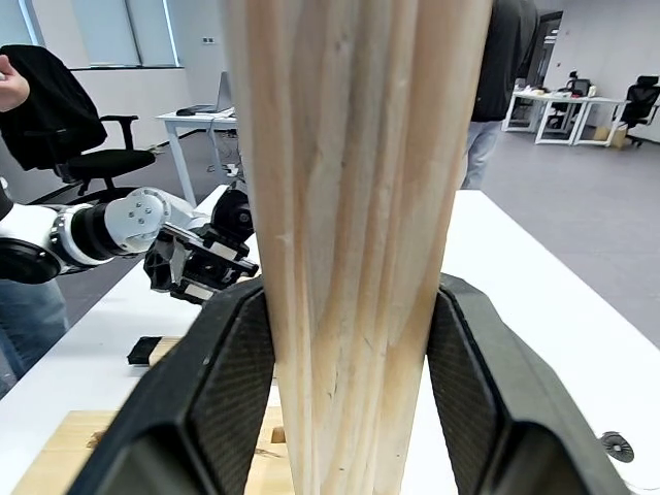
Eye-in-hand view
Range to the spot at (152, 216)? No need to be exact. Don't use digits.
thirty-two centimetres

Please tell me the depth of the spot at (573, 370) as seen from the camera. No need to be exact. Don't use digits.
thirty-four centimetres

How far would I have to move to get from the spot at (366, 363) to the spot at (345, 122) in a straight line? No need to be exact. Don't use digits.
six centimetres

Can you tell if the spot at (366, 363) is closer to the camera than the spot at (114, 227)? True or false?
true

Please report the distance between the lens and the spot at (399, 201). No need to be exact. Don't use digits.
seven centimetres

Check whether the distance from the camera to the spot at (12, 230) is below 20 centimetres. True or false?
false

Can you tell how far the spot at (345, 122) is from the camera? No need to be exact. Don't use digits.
six centimetres

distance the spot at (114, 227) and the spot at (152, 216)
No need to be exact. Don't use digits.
five centimetres

